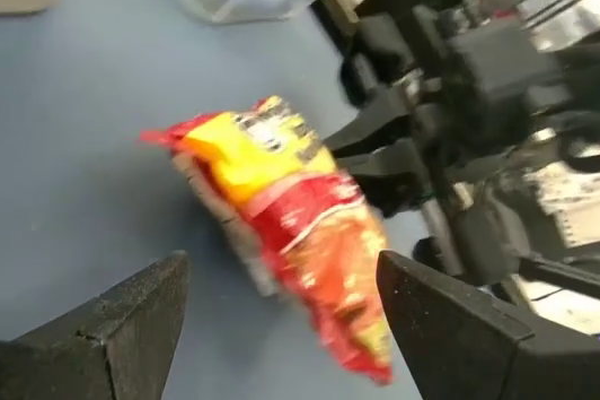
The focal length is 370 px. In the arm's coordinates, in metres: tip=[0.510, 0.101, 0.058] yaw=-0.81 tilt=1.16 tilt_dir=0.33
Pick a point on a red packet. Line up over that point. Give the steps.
Red packet: pixel (281, 216)
Spot straight below the gripper: (178, 312)
Offset right in the image ≈ 0.003 m
Offset up in the image ≈ 0.021 m
Image right, in the arm's axes = (cos(yaw), sin(yaw)) = (cos(-0.81), sin(-0.81)) = (0.689, -0.724)
Image up, in the arm's axes = (-sin(yaw), cos(yaw)) = (0.724, 0.689)
Move = offset right * image right + offset up * image up = 0.003 * (0.689, -0.724) + 0.021 * (0.724, 0.689) = (0.017, 0.012) m
New position = tip + move = (0.510, 0.101) + (0.017, 0.012) = (0.527, 0.113) m
Length of the move = sqrt(0.017^2 + 0.012^2) = 0.021 m
Lined up before moving (within 0.02 m)? 0.021 >= 0.02, so no
